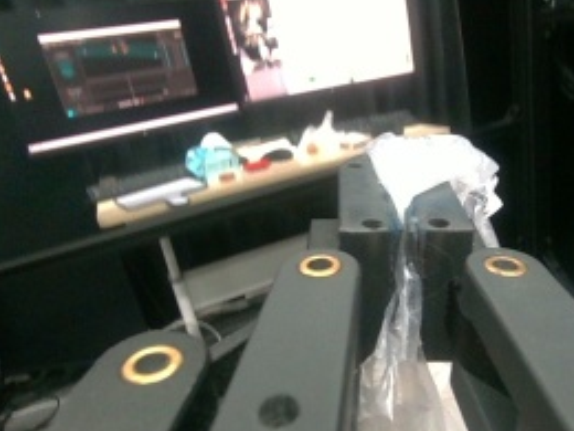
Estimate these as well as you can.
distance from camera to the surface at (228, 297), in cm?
About 176.3 cm from the camera.
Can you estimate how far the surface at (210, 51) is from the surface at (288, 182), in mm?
roughly 594 mm
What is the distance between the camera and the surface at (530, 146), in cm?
It's about 129.6 cm away.
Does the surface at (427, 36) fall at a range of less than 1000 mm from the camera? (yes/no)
no
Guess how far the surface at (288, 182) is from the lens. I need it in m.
Somewhere near 1.186 m.
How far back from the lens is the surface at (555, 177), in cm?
Somewhere near 137.1 cm.
